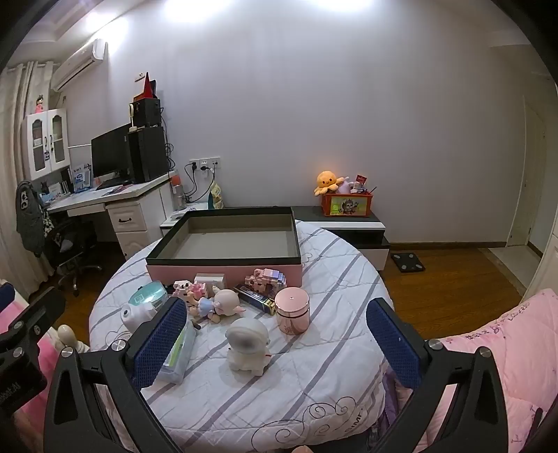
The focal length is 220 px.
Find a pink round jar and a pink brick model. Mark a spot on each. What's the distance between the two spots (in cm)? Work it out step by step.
Pink round jar: pixel (291, 301), depth ≈ 26.4 cm
Pink brick model: pixel (268, 282), depth ≈ 32.0 cm
Gap in the image plane ≈ 3.4 cm
Depth gap = 32.0 - 26.4 = 5.6 cm
Distance = √(gap in the image plane² + depth gap²) = √(3.4² + 5.6²) = 6.6 cm
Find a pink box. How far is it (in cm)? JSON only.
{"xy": [235, 241], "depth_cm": 50.3}
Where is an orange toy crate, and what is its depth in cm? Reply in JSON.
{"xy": [347, 205], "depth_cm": 136.0}
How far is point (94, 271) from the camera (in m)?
1.517
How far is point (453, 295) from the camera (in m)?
1.156
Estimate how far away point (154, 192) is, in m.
1.230
